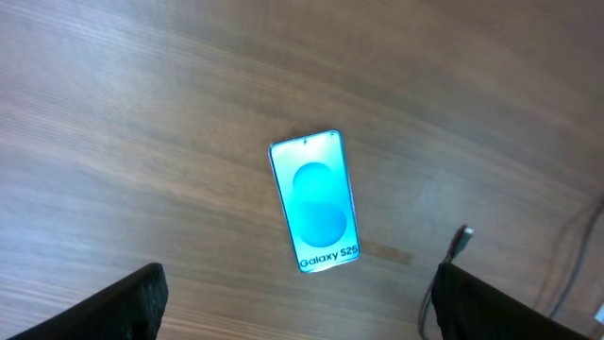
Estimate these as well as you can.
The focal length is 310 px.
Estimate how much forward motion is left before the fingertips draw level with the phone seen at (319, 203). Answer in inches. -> 7.4 in
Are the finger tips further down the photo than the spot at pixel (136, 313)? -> no
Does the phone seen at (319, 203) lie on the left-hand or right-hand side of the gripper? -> right
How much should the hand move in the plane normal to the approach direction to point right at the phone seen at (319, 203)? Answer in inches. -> 0.7 in to the right, then 3.6 in down
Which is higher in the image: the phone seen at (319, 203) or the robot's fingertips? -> the phone seen at (319, 203)
